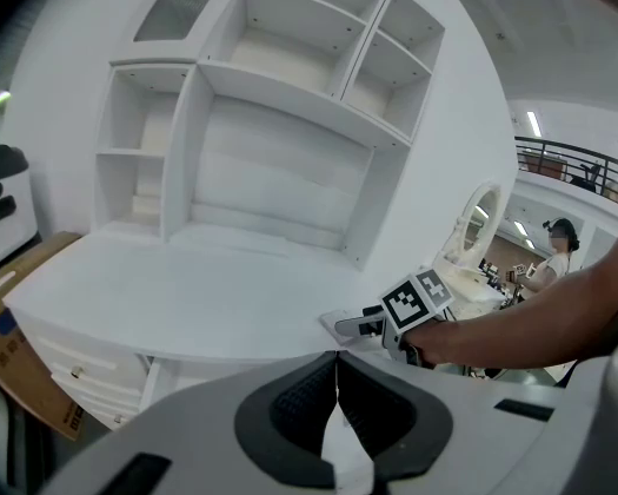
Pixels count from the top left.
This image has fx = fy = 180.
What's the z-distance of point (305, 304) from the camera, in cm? 40.6
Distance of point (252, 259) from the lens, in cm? 53.8
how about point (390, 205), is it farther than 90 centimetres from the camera no
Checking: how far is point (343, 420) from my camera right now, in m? 0.263
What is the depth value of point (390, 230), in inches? 27.1
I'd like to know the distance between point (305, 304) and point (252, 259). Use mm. 230
